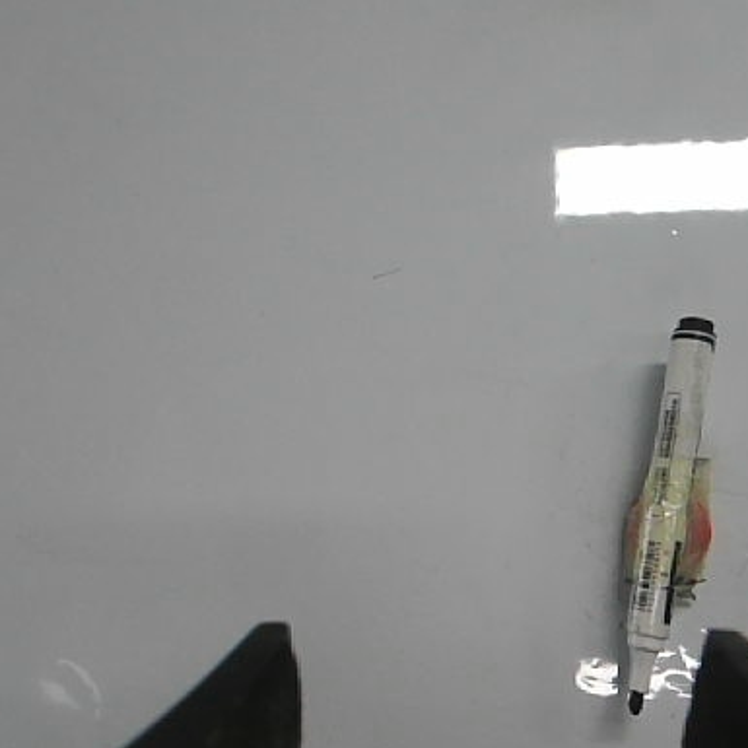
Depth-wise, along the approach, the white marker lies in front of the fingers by 19.7 cm.
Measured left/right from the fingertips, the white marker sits 6.2 cm right.
